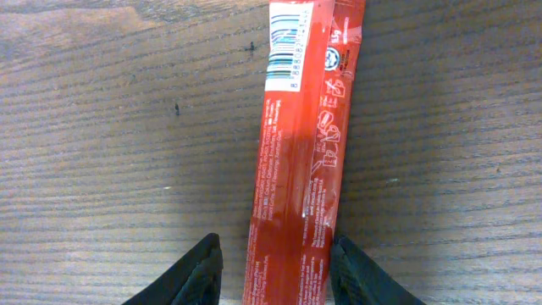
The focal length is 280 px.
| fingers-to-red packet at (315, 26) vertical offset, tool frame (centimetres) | up 7.0 |
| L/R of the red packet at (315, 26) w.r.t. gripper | right |
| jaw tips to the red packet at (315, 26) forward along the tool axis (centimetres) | 2.7 |
